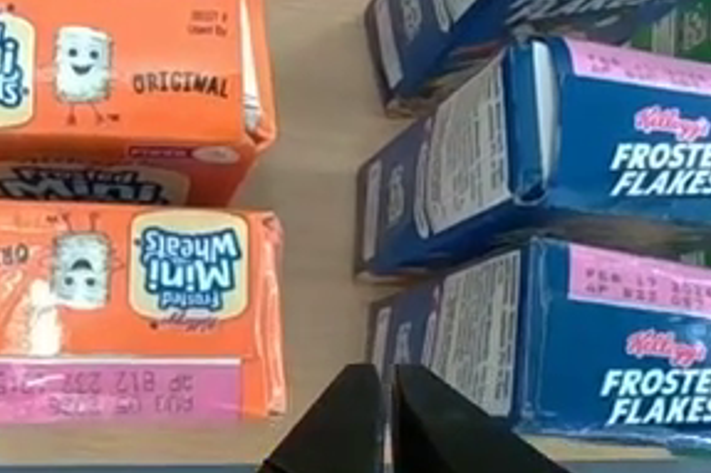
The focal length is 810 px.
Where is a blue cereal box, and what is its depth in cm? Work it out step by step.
Pixel: (603, 345)
Endpoints: (576, 436), (597, 249)
Span in the image = √((597 - 576)² + (436 - 249)²) = 188 px
True span ≈ 4.0 cm
Depth = focal length × true span / span in the image = 810 × 4.0 / 188 = 17.2 cm
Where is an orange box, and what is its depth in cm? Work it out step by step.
Pixel: (85, 310)
Endpoints: (86, 204), (86, 419)
Span in the image = 419 - 204 = 215 px
True span ≈ 3.9 cm
Depth = focal length × true span / span in the image = 810 × 3.9 / 215 = 14.7 cm
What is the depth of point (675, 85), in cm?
18.2
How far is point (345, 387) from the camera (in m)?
0.097
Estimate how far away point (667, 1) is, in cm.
22.5
